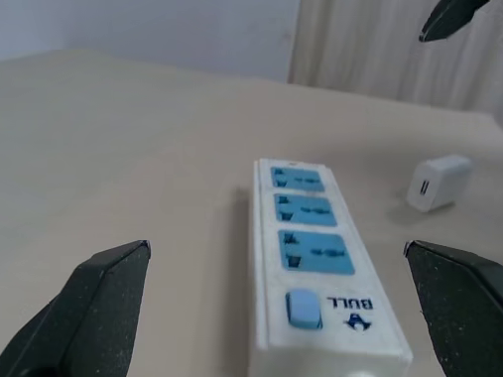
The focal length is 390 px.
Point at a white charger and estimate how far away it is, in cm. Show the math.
Position in the image: (438, 181)
Edge pixels: (428, 210), (448, 156)
Span in pixels = √((448 − 428)² + (210 − 156)²) = 58 px
Physical span ≈ 4.5 cm
Distance from the camera = focal length × physical span / span in pixels = 390 × 4.5 / 58 = 30.3 cm
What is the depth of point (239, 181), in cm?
32.7
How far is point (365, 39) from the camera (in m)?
0.936
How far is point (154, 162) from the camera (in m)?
0.347
